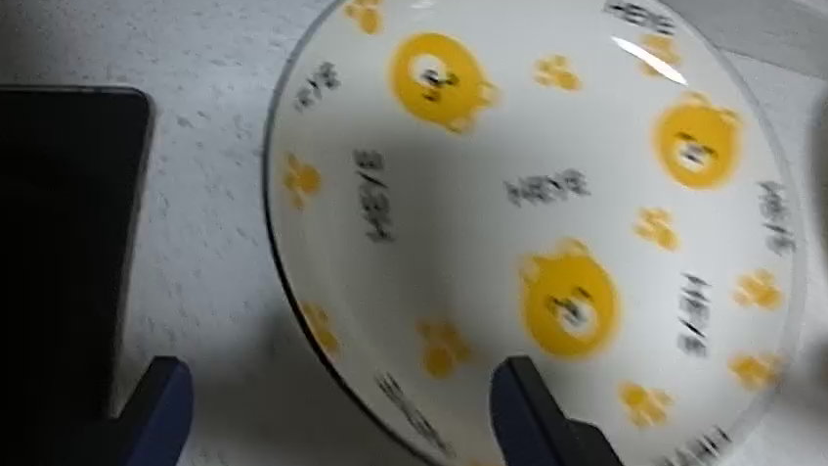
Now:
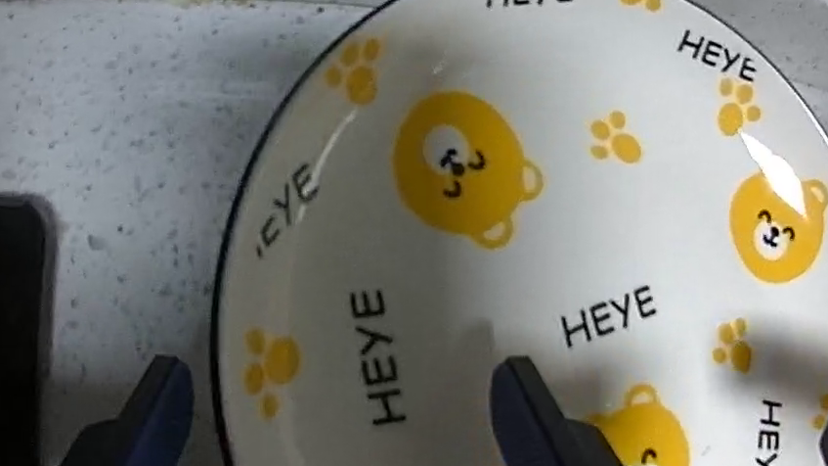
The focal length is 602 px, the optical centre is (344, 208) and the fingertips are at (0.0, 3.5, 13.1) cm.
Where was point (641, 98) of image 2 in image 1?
[579, 47]
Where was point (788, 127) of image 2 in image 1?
[702, 70]
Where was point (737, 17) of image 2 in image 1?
out of view
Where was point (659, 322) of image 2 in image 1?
[591, 201]
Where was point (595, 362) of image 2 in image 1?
[538, 222]
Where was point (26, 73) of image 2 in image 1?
[136, 16]
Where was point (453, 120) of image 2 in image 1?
[432, 51]
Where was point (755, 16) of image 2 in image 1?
out of view
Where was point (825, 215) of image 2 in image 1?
[738, 138]
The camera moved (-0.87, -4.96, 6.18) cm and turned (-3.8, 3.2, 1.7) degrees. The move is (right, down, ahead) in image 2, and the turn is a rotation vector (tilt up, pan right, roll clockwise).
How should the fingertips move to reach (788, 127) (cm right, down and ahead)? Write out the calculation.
In image 1: (702, 70)
Lens distortion: too large to triangulate
Depth by eye ≈ 14.2 cm
Right of the camera ≈ 13.2 cm
Down from the camera ≈ -2.4 cm
Offset = (right, down, depth) - fingertips = (13.2, -2.4, 14.2) - (0.0, 3.5, 13.1) = (13.2, -5.9, 1.1) cm
Between the fingers? no
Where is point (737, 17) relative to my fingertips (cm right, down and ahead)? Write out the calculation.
In image 1: out of view, so can't triangulate
Depth by eye ≈ 16.4 cm
Right of the camera ≈ 13.3 cm
Down from the camera ≈ -6.5 cm
Offset = (right, down, depth) - fingertips = (13.3, -6.5, 16.4) - (0.0, 3.5, 13.1) = (13.3, -10.0, 3.3) cm
Between the fingers? no
